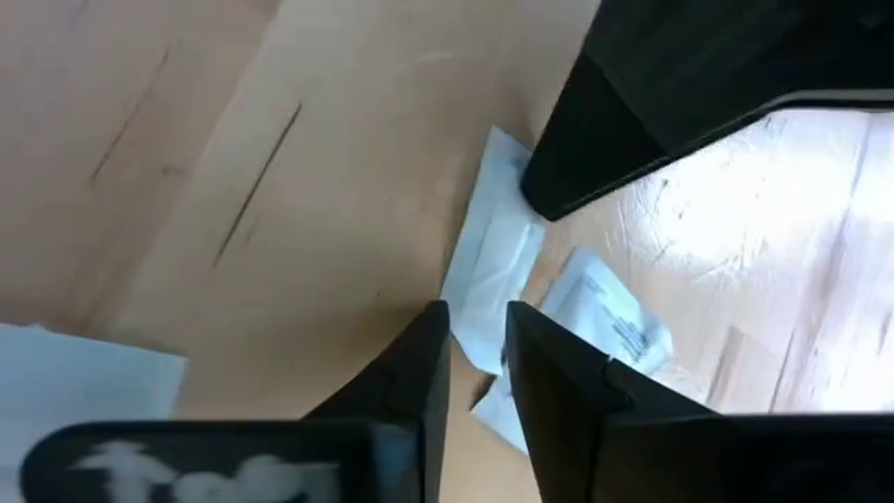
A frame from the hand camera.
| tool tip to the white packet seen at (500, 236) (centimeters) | 2.2 |
